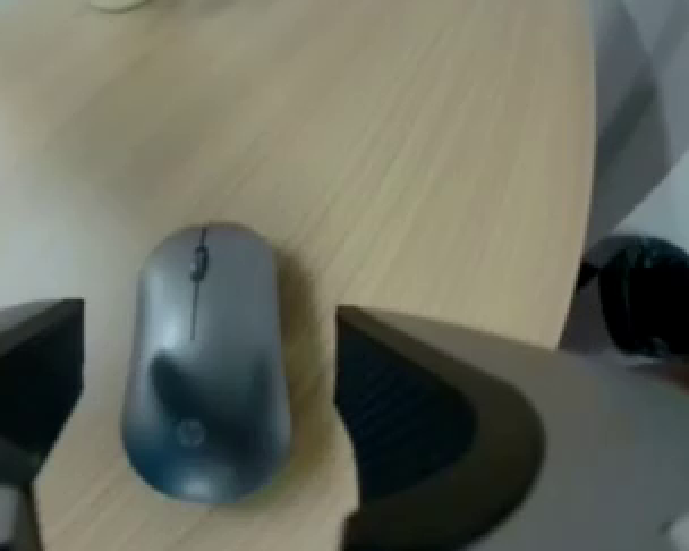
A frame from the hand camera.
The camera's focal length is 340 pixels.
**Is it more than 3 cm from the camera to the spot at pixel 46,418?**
yes

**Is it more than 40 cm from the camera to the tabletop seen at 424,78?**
no

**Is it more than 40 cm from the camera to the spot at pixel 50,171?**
no

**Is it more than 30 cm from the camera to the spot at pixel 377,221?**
no

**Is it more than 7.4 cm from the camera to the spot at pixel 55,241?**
yes

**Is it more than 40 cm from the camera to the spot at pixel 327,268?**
no

